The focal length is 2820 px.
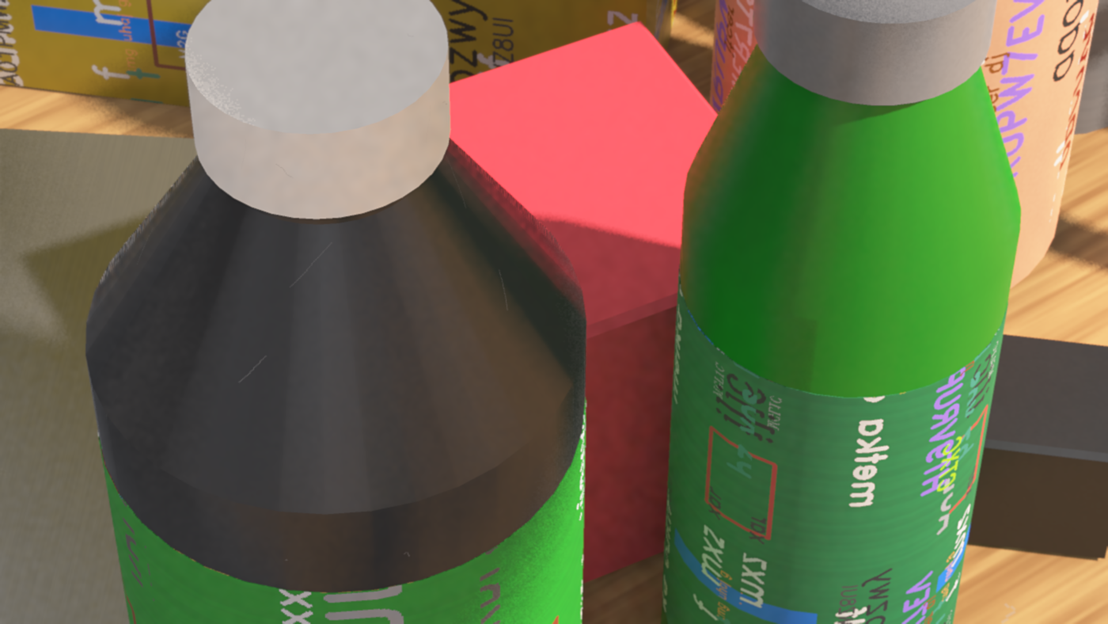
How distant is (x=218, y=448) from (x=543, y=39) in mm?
191

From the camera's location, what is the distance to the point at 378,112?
1.031ft

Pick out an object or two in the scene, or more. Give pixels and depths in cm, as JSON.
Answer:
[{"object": "bottle", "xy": [339, 348], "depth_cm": 32.8}]

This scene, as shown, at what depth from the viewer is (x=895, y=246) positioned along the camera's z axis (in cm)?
35.7

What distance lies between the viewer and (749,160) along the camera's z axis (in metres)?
0.36

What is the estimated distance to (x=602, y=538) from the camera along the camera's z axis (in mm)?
451

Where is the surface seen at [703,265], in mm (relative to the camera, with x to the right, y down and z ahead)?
(20, -6, 371)

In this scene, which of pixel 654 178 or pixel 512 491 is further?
pixel 654 178

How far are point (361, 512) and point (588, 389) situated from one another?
0.10 meters

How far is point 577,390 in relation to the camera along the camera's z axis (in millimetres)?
352

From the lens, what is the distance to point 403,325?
1.081ft

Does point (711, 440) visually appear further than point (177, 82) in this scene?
No

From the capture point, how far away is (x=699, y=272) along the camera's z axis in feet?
1.23

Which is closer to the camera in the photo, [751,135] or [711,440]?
[751,135]

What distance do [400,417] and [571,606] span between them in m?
0.06

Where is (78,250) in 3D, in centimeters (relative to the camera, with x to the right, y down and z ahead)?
(-8.3, -1.1, 49.4)

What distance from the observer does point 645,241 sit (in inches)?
16.83

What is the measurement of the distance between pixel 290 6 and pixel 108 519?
0.485ft
